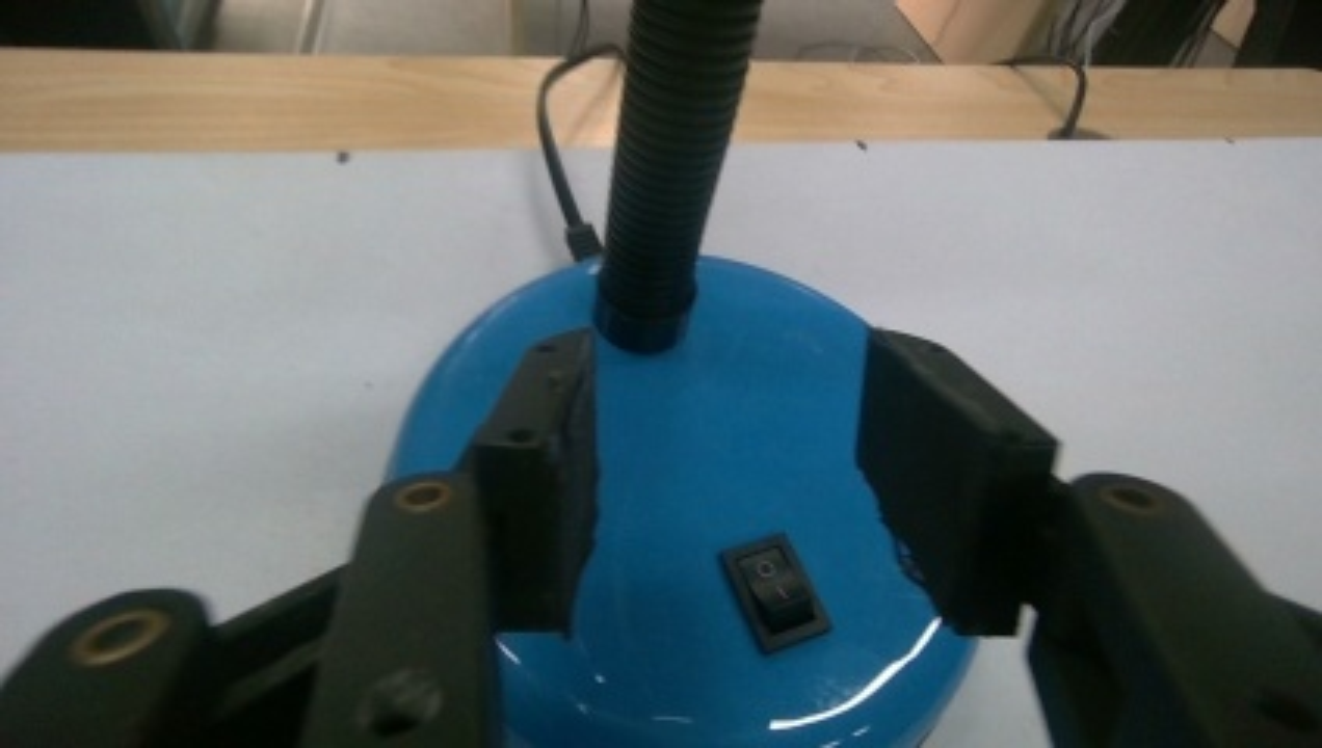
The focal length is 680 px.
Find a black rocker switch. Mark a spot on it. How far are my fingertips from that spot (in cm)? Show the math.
Where the fingertips would meet: pixel (721, 386), depth ≈ 11.2 cm
Black rocker switch: pixel (765, 568), depth ≈ 13.6 cm
Forward = object depth - fingertip depth = 13.6 - 11.2 = 2.4 cm
Right of the fingertips ≈ 1.1 cm
Down from the fingertips ≈ 3.7 cm
Total distance = √(forward² + right² + down²) = √(2.4² + 1.1² + 3.7²) = 4.5 cm
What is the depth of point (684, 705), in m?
0.121
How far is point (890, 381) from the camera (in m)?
0.100
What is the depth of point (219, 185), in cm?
21.9
